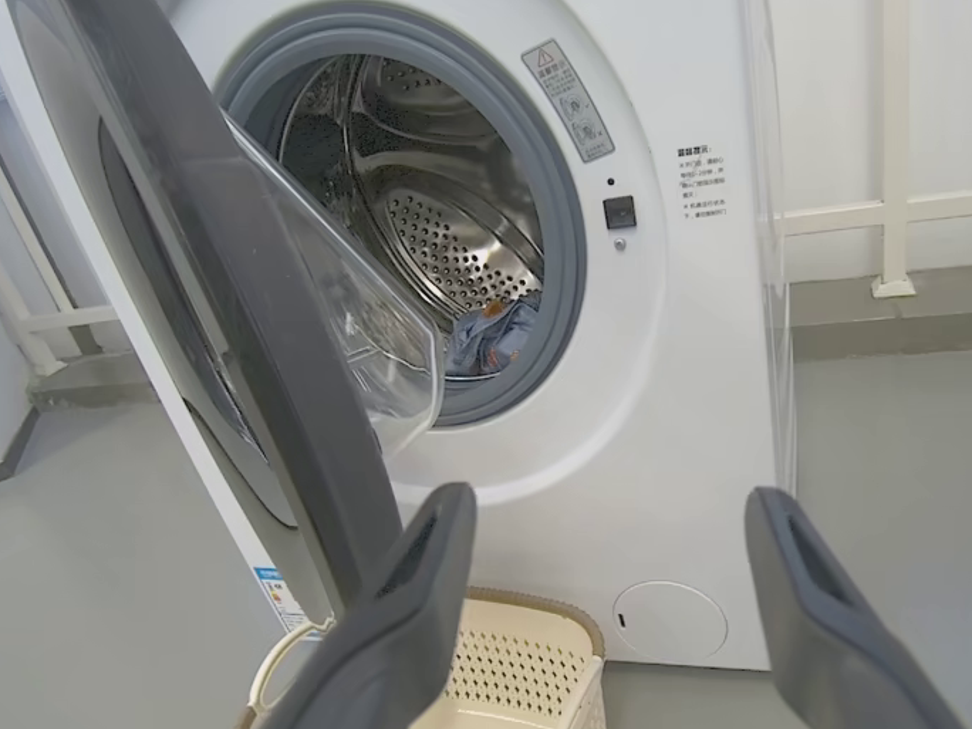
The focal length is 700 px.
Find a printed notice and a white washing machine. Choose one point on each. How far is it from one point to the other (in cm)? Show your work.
Printed notice: pixel (549, 67), depth ≈ 45.0 cm
White washing machine: pixel (479, 49), depth ≈ 46.0 cm
Offset in the image plane ≈ 5.0 cm
Depth offset = 46.0 - 45.0 = 1.0 cm
Distance = √(offset in the image plane² + depth offset²) = √(5.0² + 1.0²) = 5.1 cm
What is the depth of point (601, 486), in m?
0.57
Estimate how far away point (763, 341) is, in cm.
48.3
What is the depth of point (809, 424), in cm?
103.3
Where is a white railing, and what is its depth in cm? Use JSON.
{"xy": [30, 326], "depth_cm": 176.2}
